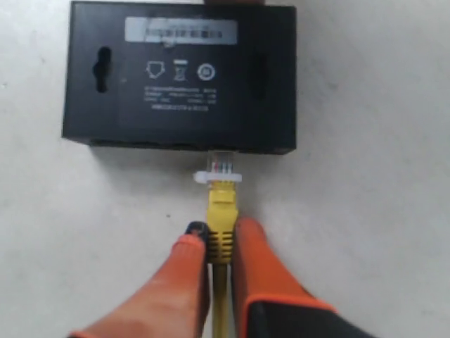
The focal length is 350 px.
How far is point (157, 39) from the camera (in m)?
0.124
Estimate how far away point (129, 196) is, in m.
0.143
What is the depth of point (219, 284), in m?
0.115
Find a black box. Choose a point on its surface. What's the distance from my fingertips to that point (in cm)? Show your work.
Where the fingertips would meet: pixel (222, 247), depth ≈ 12.0 cm
Black box: pixel (166, 77), depth ≈ 12.2 cm
Forward = object depth - fingertip depth = 12.2 - 12.0 = 0.2 cm
Right of the fingertips ≈ -2.0 cm
Down from the fingertips ≈ -5.9 cm
Distance = sqrt(forward^2 + right^2 + down^2) = sqrt(0.2^2 + (-2.0)^2 + (-5.9)^2) = 6.2 cm
